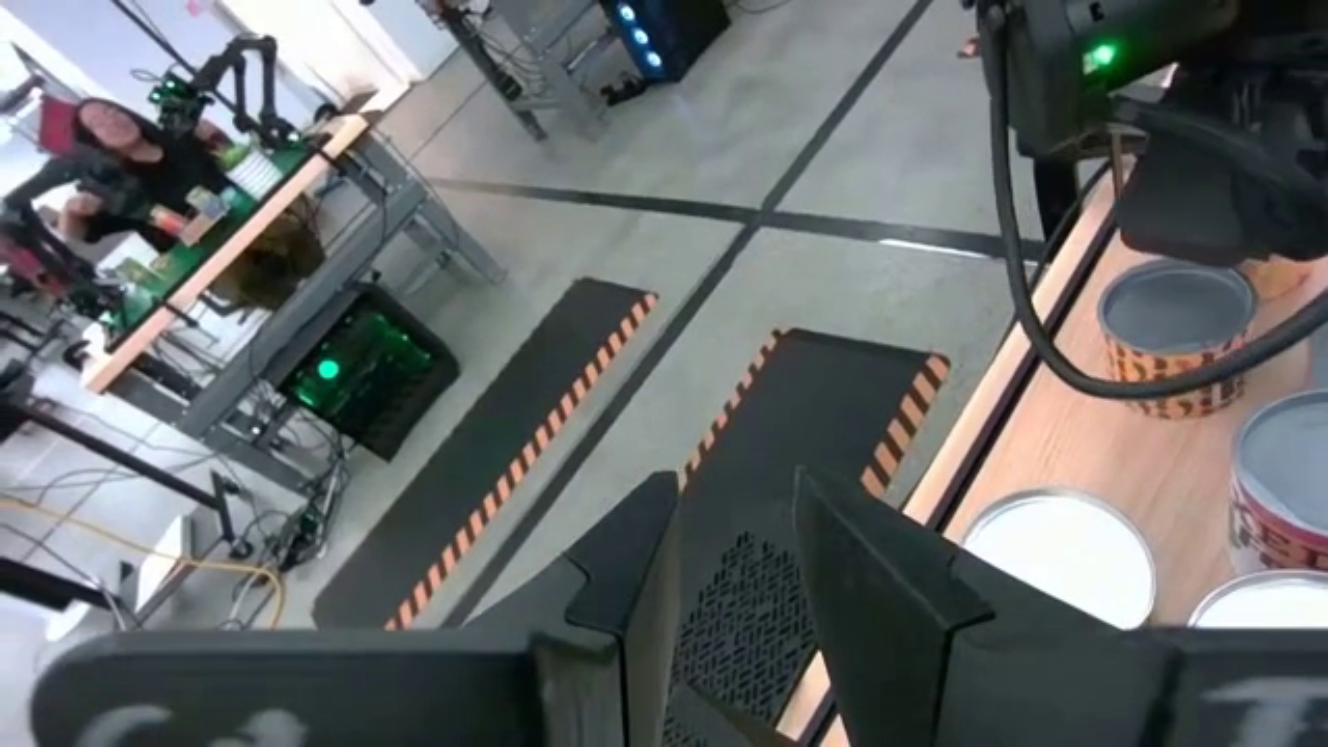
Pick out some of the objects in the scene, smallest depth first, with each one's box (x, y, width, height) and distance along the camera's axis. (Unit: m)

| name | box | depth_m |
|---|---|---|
| white round lid | [1191, 573, 137, 56] | 0.213 |
| white round lid | [963, 494, 193, 135] | 0.252 |
| orange patterned paper cup | [1098, 259, 157, 160] | 0.335 |
| black floor mat | [666, 330, 282, 417] | 1.575 |
| black floor mat | [313, 278, 343, 351] | 2.102 |
| black computer tower | [264, 284, 197, 177] | 2.459 |

